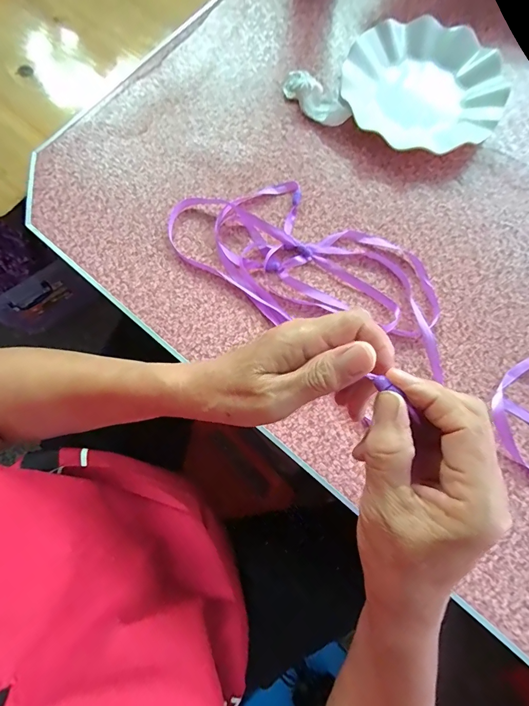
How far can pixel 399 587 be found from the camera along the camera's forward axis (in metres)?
0.181

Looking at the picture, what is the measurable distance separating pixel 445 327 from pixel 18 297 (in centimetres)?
98.4

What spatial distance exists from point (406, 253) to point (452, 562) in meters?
0.301

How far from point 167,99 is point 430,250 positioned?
1.173 feet

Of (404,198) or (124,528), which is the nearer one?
(124,528)

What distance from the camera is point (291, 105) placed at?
0.425 meters

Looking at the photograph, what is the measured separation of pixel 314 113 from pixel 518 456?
1.375 ft

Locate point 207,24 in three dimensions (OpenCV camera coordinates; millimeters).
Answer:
(-72, -415, 452)

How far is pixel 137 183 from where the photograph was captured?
40.8 centimetres

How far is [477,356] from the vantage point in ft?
1.166

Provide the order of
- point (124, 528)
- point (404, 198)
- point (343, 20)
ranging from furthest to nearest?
point (343, 20), point (404, 198), point (124, 528)

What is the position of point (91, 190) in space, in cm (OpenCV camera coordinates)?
(-19.6, -18.3, 40.4)

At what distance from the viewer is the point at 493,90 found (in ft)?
1.308

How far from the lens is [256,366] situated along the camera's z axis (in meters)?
0.213

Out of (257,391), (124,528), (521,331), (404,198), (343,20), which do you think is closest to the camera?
(257,391)

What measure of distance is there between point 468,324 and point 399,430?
23.6cm

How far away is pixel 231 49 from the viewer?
44.7 cm

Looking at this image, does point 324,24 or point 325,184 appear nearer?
point 325,184

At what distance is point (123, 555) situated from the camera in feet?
0.831

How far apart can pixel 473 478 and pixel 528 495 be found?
221mm

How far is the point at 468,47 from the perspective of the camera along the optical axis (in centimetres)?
41.5

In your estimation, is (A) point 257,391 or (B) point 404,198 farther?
(B) point 404,198

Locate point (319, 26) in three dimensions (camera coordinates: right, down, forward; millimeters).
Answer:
(70, -413, 454)
